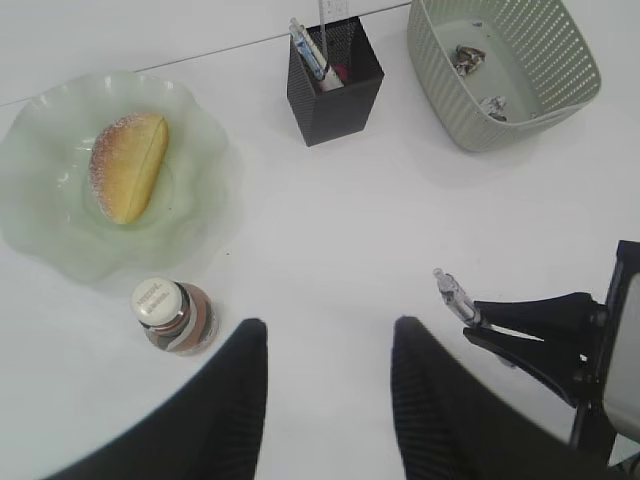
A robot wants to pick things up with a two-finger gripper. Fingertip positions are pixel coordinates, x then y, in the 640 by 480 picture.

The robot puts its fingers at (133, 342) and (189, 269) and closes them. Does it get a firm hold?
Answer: Yes

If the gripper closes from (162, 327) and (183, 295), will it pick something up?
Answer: No

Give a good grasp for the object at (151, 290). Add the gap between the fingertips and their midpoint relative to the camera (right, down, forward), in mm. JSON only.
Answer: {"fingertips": [[141, 345], [196, 277]], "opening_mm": 60, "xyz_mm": [-109, 63, 358]}

